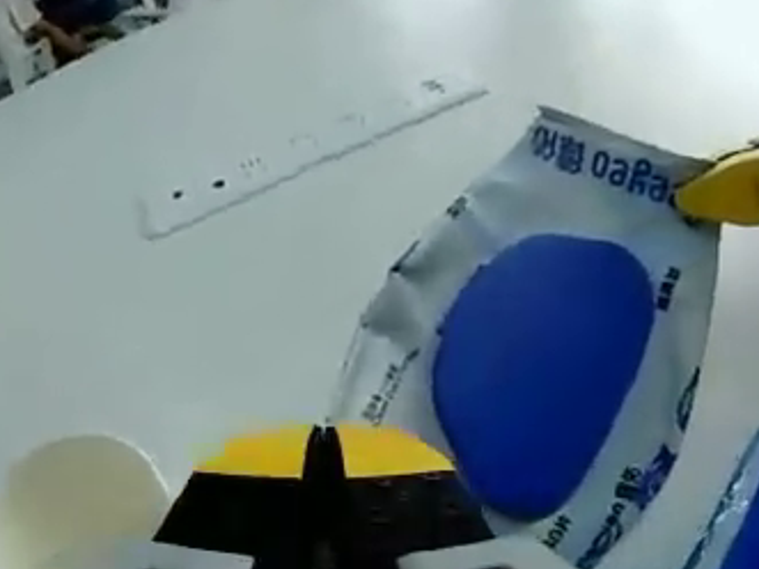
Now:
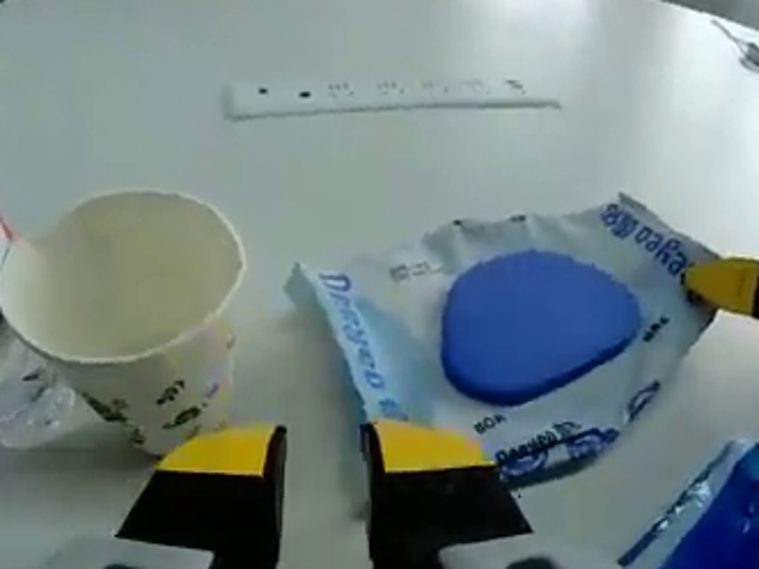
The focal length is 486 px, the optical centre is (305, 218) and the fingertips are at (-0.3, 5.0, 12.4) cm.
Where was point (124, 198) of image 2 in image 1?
[52, 449]
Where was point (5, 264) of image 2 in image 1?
out of view
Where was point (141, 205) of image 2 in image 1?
[66, 454]
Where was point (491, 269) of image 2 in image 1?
[462, 311]
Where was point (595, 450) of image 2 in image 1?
[657, 487]
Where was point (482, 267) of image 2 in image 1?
[451, 317]
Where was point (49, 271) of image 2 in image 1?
[19, 531]
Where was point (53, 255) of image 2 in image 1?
[17, 516]
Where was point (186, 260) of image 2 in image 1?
[129, 485]
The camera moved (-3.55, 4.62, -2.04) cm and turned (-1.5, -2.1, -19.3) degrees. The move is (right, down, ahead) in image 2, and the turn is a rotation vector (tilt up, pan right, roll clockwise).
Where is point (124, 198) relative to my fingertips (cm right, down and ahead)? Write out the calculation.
Same point in image 1: (52, 449)
Lens distortion: too large to triangulate
Depth by eye ≈ 15.4 cm
Right of the camera ≈ -6.0 cm
Down from the camera ≈ -0.7 cm
Offset = (right, down, depth) − fingertips = (-6.0, -0.7, 15.4) − (-0.3, 5.0, 12.4) = (-5.7, -5.7, 3.0) cm
Between the fingers? no
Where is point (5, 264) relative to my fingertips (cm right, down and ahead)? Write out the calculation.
Same point in image 1: out of view, so can't triangulate
Depth by eye ≈ 13.0 cm
Right of the camera ≈ -9.3 cm
Down from the camera ≈ 1.5 cm
Offset = (right, down, depth) − fingertips = (-9.3, 1.5, 13.0) − (-0.3, 5.0, 12.4) = (-9.0, -3.5, 0.6) cm
Between the fingers? no
